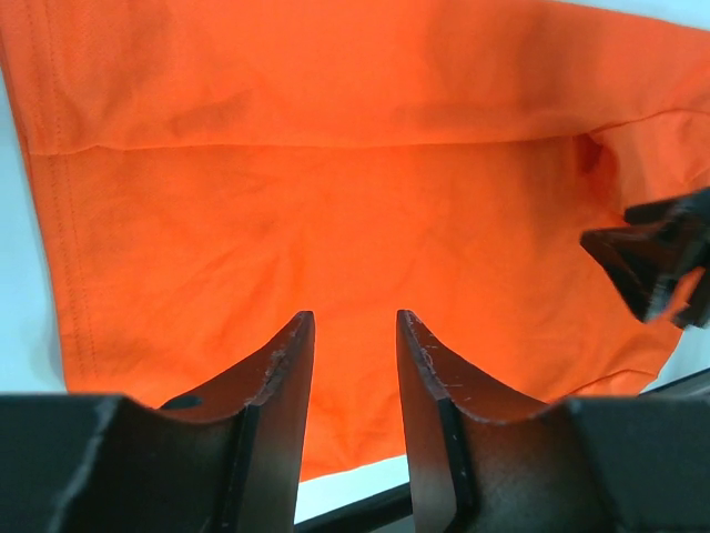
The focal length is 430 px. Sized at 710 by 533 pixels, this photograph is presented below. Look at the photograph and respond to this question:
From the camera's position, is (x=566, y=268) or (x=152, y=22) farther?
(x=566, y=268)

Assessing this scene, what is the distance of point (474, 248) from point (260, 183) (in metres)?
0.173

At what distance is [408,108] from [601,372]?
1.144 ft

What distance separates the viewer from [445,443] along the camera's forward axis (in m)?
0.070

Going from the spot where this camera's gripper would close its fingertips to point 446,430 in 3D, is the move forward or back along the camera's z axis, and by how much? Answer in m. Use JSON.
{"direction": "back", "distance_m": 0.080}

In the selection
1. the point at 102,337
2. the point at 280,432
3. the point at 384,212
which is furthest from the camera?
the point at 384,212

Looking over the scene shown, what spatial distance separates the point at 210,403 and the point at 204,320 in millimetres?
207

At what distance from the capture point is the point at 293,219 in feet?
0.901

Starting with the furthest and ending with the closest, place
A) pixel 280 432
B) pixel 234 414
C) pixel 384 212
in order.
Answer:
pixel 384 212 → pixel 280 432 → pixel 234 414

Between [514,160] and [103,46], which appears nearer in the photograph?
[103,46]

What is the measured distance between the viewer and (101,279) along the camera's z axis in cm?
23.8

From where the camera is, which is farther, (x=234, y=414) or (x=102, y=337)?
(x=102, y=337)

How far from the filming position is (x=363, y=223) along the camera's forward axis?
0.295 meters

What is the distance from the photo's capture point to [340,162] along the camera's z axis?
0.278m

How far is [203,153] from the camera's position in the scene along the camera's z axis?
244 mm

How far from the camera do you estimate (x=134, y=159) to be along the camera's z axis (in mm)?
231

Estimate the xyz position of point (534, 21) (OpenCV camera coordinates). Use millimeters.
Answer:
(127, -173, 305)

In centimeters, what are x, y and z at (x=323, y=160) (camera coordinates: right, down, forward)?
(-2.1, -6.6, 27.3)

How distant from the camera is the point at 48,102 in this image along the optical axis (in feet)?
0.670

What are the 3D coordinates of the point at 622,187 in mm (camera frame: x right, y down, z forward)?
(230, -67, 369)

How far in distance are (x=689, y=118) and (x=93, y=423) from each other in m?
0.511

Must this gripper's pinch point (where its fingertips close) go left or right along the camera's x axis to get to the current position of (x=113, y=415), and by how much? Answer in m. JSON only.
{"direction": "left", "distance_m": 0.018}

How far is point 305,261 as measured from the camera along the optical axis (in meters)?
0.285

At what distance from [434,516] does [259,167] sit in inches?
8.62

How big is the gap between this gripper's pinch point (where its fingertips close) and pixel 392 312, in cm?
17.6

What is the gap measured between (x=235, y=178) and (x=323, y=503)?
26.3cm

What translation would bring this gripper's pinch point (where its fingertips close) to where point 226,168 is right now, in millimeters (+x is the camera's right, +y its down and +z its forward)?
(-74, -74, 102)
